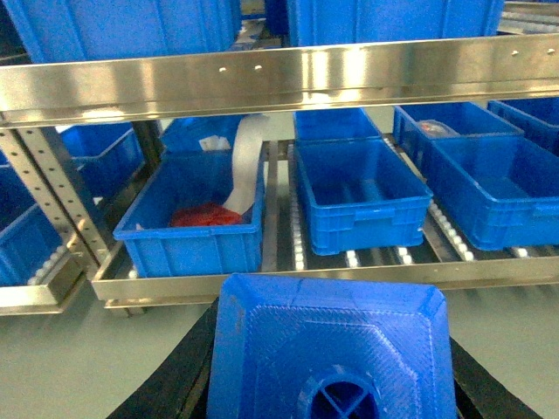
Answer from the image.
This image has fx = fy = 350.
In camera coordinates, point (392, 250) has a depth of 41 inches.
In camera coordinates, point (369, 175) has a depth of 53 inches.
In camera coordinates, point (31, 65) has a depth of 22 inches.
